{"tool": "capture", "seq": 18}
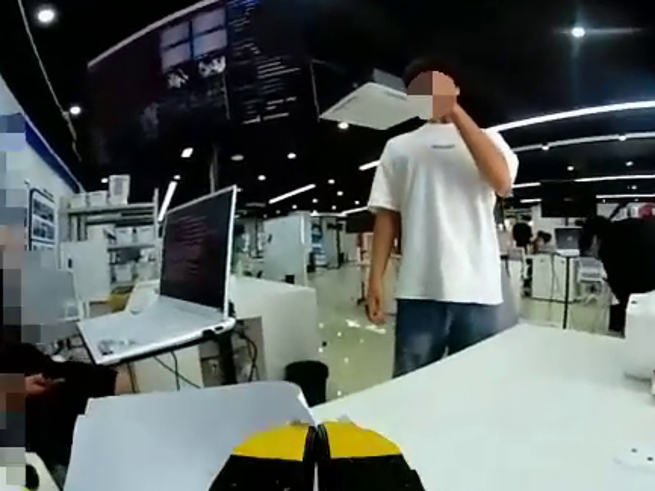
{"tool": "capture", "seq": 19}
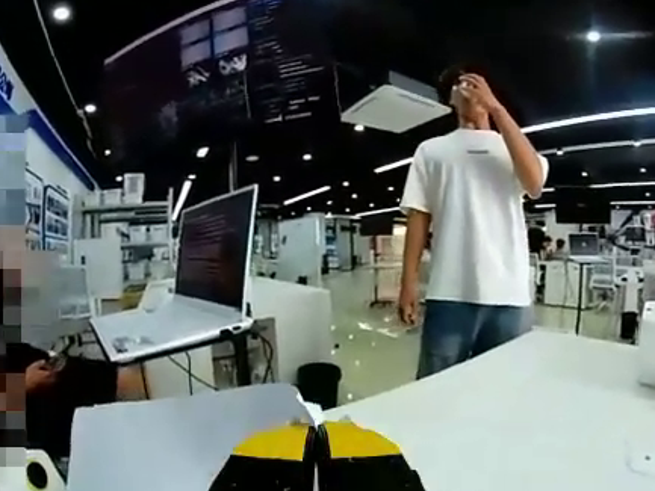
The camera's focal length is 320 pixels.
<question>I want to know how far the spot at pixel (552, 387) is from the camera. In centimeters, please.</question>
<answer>45 cm.</answer>
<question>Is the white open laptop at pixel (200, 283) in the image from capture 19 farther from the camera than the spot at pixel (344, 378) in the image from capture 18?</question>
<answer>No.</answer>
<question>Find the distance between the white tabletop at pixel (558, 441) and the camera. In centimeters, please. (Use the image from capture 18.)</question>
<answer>28 cm.</answer>
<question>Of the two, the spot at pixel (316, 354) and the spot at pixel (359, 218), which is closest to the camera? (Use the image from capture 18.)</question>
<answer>The spot at pixel (316, 354).</answer>
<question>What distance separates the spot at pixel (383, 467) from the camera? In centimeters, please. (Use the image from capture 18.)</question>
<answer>7 cm.</answer>
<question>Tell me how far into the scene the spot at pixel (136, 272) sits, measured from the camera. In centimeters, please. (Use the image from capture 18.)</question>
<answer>398 cm.</answer>
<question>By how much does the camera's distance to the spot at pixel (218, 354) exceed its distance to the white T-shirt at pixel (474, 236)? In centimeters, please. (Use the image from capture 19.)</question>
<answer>119 cm.</answer>
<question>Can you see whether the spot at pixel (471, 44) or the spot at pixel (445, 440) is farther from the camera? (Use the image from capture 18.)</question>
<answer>The spot at pixel (471, 44).</answer>
